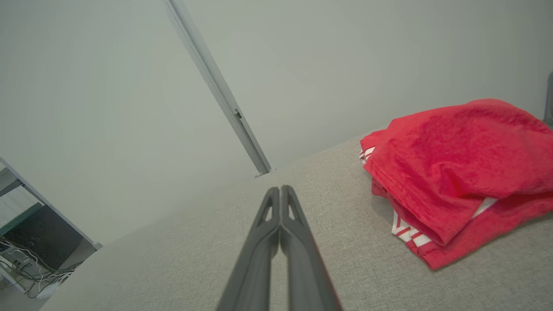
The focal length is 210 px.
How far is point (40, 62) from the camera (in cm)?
71.1
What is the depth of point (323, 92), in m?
0.71
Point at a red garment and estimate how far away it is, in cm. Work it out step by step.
Pixel: (453, 172)
Edge pixels: (435, 109), (499, 235)
Size in pixels = √((499 − 435)² + (235 − 109)²) = 141 px
Physical size ≈ 14.9 cm
Distance = focal length × physical size / size in pixels = 210 × 14.9 / 141 = 22.2 cm
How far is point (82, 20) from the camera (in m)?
0.65
